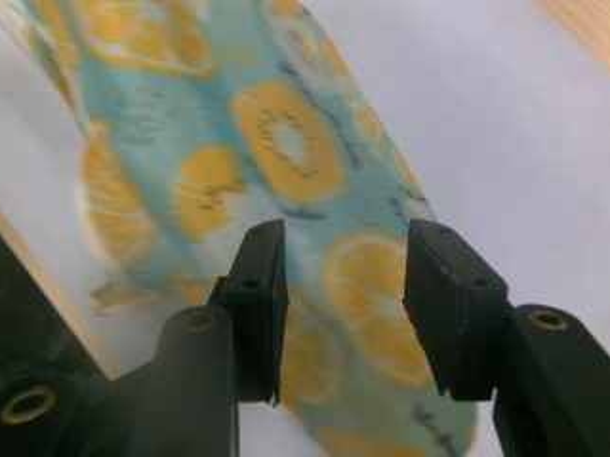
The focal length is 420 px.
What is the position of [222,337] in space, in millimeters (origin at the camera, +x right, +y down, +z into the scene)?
(-13, 18, 67)

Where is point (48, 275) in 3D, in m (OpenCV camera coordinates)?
(-0.238, 0.044, 0.386)

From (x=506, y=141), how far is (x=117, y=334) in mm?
386

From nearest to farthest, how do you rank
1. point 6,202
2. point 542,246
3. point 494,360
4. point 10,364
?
point 494,360 < point 542,246 < point 6,202 < point 10,364

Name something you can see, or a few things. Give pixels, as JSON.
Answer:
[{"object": "bag", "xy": [288, 143]}]

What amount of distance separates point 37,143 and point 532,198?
461 millimetres

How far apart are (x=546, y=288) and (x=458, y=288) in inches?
12.80

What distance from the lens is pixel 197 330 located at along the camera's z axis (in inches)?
2.73

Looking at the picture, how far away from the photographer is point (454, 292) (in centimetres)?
7.7

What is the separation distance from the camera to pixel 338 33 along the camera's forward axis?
15.26 inches

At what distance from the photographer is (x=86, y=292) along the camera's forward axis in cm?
37.7

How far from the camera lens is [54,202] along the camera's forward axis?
1.283 ft

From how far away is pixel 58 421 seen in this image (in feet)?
0.176

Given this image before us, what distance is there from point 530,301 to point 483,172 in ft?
0.386

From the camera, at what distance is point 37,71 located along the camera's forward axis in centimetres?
40.7

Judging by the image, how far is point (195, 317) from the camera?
7.3 cm

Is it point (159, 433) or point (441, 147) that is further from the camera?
point (441, 147)

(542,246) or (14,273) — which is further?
(14,273)
